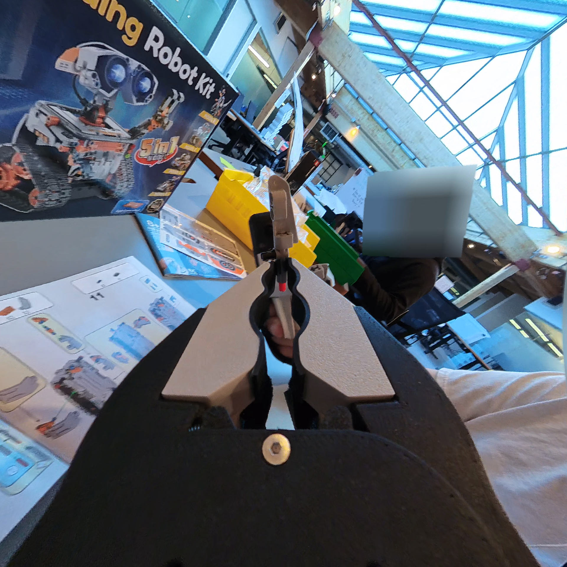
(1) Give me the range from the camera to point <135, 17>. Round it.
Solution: 17 centimeters
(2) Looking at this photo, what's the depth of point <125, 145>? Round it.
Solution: 25 centimeters
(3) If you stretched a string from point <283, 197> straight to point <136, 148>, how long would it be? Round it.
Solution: 24 centimeters
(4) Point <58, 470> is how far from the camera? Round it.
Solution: 14 centimeters
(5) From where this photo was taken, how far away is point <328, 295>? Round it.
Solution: 10 centimeters
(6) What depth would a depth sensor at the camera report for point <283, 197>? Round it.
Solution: 12 centimeters
